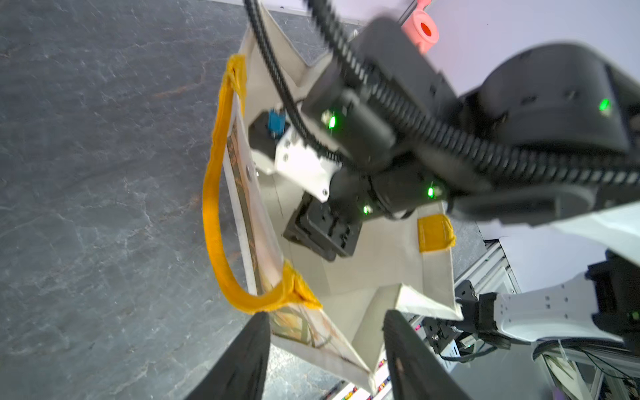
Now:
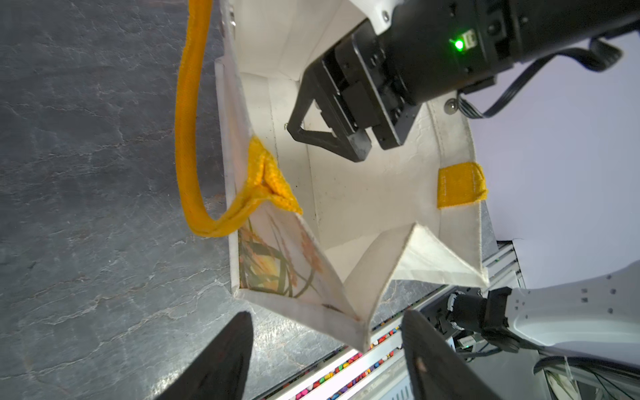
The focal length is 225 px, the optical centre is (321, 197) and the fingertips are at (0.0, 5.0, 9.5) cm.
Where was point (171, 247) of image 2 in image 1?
[201, 307]
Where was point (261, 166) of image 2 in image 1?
[292, 282]
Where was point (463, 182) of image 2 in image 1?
[436, 231]
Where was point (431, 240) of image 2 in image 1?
[415, 294]
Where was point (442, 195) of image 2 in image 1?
[422, 242]
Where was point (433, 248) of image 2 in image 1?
[417, 298]
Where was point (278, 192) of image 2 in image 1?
[305, 297]
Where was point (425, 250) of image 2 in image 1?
[412, 301]
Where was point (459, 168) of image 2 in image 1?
[433, 219]
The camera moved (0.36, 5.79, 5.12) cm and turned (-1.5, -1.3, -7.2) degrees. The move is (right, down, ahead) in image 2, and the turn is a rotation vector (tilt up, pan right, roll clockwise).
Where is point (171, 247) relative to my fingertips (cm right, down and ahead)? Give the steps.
Match in image 1: (201, 307)
Lens distortion: small, but non-square pixels can throw off triangulation
Depth ~ 27.3 cm
Right of the camera ~ -18.3 cm
Down from the camera ~ 5.7 cm
From the fingertips = (right, down, depth) - fingertips = (-18.3, 5.7, 27.3) - (0.0, 5.0, 9.5) = (-18.3, 0.7, 17.8) cm
Would closing now pinch that exact spot? no
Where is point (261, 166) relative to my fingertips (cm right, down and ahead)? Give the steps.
Match in image 1: (292, 282)
Lens distortion: small, but non-square pixels can throw off triangulation
Depth ~ 9.4 cm
Right of the camera = (x - centre x) * depth / focal length = (261 - 321) * 9.4 / 225 = -2.5 cm
Down from the camera = (y - centre y) * depth / focal length = (166 - 197) * 9.4 / 225 = -1.3 cm
From the fingertips = (right, down, depth) - fingertips = (-2.5, -1.3, 9.4) - (0.0, 5.0, 9.5) = (-2.5, -6.3, -0.1) cm
Would closing now pinch that exact spot? no
